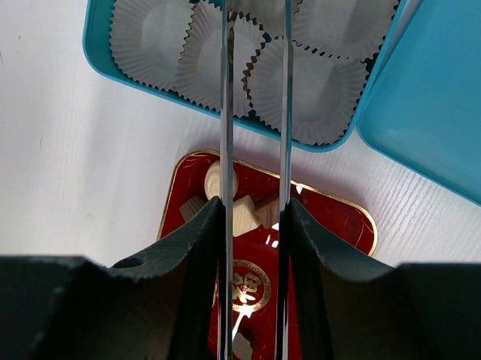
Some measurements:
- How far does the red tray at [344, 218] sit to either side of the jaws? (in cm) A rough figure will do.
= right 7
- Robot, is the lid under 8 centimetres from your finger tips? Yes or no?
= no
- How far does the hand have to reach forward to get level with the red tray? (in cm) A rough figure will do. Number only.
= 5
